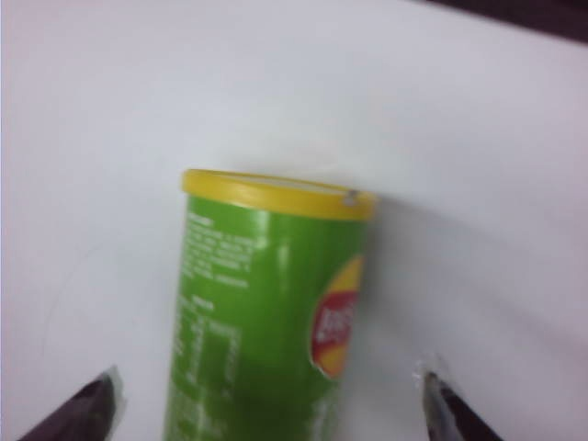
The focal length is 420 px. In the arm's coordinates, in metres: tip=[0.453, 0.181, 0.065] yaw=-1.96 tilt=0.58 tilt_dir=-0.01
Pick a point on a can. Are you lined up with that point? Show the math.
Can: at (262, 313)
Where the gripper would land: (295, 341)
Offset right in the image ~ -0.010 m
Offset up in the image ~ 0.009 m
Image right, in the arm's axes = (cos(yaw), sin(yaw)) = (cos(-1.96), sin(-1.96)) = (-0.379, -0.925)
Image up, in the arm's axes = (-sin(yaw), cos(yaw)) = (0.925, -0.379)
Move = offset right * image right + offset up * image up = -0.010 * (-0.379, -0.925) + 0.009 * (0.925, -0.379) = (0.012, 0.006) m
Goal = tip + move = (0.453, 0.181) + (0.012, 0.006) = (0.465, 0.187) m
Distance to move = sqrt(0.012**2 + 0.006**2) = 0.013 m
Lined up (within 0.02 m)? 0.013 < 0.02, so yes
